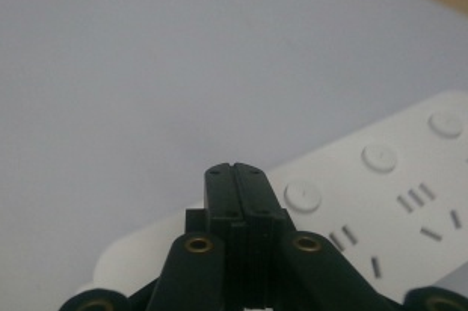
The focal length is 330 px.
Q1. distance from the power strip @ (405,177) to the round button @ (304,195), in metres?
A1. approximately 0.046 m

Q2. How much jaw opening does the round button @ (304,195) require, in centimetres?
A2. approximately 1.4 cm

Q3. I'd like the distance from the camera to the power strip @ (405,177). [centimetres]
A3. approximately 13.5 cm

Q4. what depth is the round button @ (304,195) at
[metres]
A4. approximately 0.128 m

